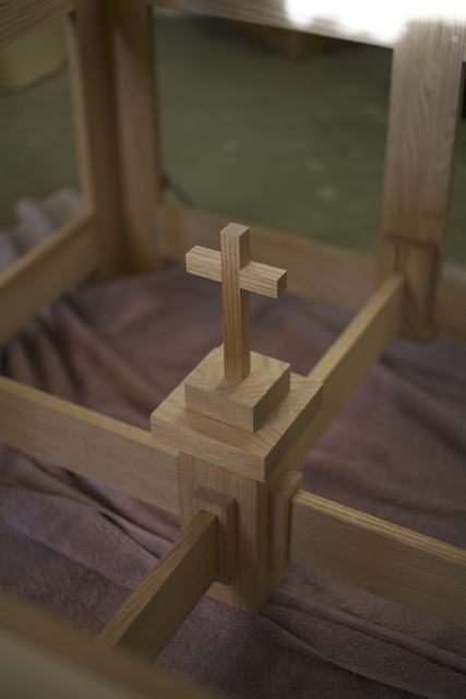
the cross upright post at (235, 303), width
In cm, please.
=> The real-world width of the cross upright post at (235, 303) is close to 2.4 centimetres.
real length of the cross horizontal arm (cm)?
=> The maximum extent of the cross horizontal arm is roughly 8.9 centimetres.
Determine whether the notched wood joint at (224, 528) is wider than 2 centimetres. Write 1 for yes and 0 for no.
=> 1
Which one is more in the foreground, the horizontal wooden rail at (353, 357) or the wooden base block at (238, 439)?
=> In this photo, of the horizontal wooden rail at (353, 357) and the wooden base block at (238, 439), the one closer to the camera is the wooden base block.
